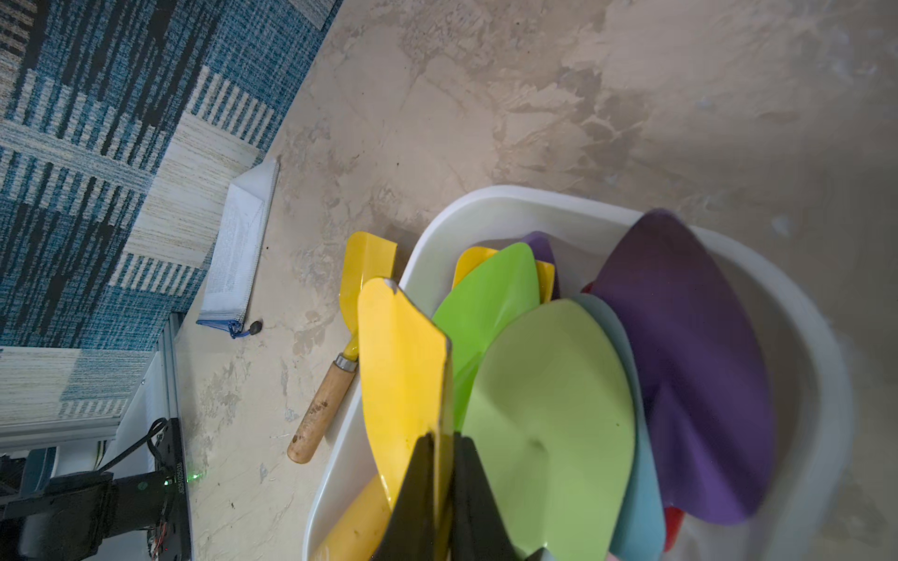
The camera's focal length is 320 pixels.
Does a 6cm opening suffice to grasp the purple blade across its width?
Options: Yes | No
Answer: Yes
How far from the camera would you say the purple blade is?
Options: 43.6cm | 21.4cm | 10.5cm | 88.9cm
Answer: 10.5cm
